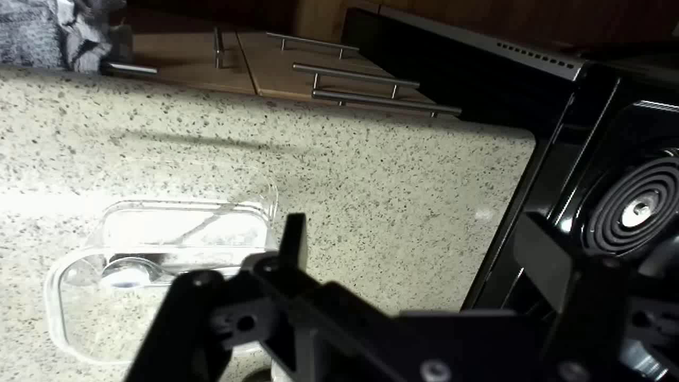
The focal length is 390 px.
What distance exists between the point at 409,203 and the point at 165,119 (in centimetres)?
27.2

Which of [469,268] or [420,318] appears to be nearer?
[420,318]

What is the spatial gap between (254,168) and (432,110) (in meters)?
0.23

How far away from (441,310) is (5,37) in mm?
575

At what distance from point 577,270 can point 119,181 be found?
354 millimetres

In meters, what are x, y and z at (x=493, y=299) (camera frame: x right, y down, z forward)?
(0.216, 0.153, 0.554)

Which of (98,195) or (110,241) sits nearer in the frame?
(98,195)

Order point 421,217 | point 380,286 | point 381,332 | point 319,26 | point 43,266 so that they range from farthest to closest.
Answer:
point 319,26, point 380,286, point 421,217, point 43,266, point 381,332

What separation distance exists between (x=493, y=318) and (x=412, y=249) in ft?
1.31

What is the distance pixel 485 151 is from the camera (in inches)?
17.69

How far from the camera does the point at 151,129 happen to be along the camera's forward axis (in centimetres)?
33.3

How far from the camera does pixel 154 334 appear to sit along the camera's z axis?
8.8 centimetres

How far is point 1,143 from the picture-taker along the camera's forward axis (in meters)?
0.31

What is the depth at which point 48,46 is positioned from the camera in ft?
1.04

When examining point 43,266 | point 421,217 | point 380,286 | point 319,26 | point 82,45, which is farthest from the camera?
point 319,26

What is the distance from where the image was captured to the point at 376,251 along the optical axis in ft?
1.57

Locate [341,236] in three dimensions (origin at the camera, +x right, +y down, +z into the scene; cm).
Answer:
(0.0, 5.1, 45.1)

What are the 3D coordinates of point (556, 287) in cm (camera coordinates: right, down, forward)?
(7.3, 3.2, 13.2)

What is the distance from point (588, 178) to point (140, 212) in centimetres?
50.5

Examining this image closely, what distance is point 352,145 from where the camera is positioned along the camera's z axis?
15.60 inches

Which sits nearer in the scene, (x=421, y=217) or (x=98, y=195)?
(x=98, y=195)

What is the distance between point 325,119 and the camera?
0.38 metres

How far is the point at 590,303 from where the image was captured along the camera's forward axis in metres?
0.09
